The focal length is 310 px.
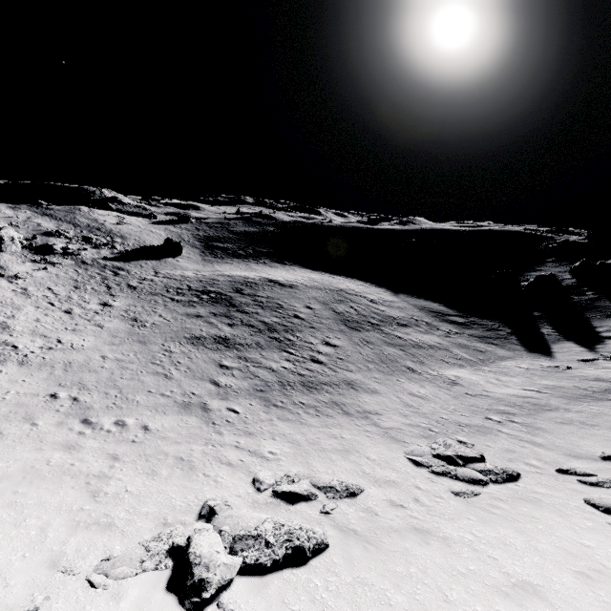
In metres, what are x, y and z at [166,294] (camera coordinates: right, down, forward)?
(-14.12, -1.12, 31.05)

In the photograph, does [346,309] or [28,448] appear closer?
[28,448]

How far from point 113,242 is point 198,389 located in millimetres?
39355

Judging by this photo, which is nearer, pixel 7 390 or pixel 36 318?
pixel 7 390

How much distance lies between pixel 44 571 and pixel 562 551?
1103 cm

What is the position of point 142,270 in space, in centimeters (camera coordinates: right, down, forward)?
(-2095, -448, 3931)

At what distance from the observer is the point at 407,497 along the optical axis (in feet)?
31.3

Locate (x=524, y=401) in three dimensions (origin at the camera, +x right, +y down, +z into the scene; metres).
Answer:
(12.24, 5.36, 17.06)

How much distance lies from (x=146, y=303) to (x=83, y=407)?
54.3 feet

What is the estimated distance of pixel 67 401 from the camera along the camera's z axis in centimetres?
1341

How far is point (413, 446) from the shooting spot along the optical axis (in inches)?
498

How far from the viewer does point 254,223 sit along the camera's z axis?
78.8m

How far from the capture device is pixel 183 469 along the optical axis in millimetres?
10008

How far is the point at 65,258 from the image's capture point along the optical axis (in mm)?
35781

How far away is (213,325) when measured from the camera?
2519 centimetres

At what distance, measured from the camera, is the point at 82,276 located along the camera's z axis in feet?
107

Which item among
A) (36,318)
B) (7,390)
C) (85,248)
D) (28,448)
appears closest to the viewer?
(28,448)

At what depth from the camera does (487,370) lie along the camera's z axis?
72.7ft

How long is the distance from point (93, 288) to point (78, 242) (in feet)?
51.9

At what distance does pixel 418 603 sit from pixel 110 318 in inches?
1008

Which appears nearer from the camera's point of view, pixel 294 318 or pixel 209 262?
pixel 294 318

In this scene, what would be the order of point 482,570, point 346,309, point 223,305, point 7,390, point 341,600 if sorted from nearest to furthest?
point 341,600
point 482,570
point 7,390
point 223,305
point 346,309

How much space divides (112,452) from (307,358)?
1294 cm
